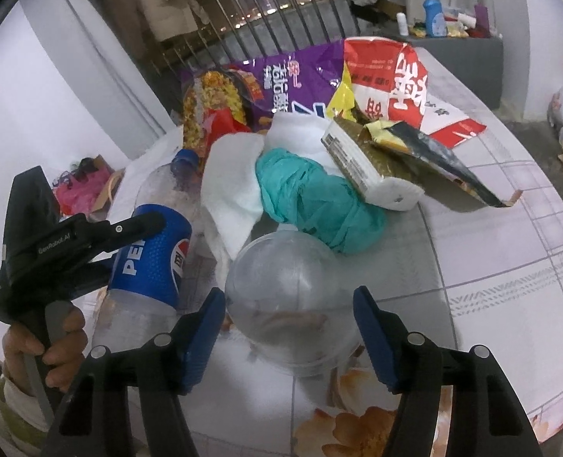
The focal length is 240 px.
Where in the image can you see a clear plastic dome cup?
[291, 285]

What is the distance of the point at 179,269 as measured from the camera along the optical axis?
0.18 metres

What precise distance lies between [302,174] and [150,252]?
124 mm

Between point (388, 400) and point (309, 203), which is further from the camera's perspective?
point (309, 203)

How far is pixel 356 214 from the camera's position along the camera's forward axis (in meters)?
0.14

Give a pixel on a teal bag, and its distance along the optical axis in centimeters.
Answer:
(316,199), 14.3 centimeters

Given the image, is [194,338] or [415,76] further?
[415,76]

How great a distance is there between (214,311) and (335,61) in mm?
239

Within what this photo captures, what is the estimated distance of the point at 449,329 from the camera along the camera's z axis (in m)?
0.10

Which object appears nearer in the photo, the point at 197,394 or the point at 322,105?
the point at 197,394

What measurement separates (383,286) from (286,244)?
6.8 cm

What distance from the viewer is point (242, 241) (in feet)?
0.51

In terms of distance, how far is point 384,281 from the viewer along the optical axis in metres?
0.14

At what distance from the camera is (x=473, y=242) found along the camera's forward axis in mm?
127

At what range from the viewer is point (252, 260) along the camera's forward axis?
134mm

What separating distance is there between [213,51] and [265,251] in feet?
7.96

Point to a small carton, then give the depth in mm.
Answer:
[351, 164], 151 mm

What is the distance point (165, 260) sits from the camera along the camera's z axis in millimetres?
168

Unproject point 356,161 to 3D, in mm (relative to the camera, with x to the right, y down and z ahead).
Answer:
(49, -44, 147)

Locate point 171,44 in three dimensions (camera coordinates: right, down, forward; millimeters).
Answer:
(-978, -1613, 1467)
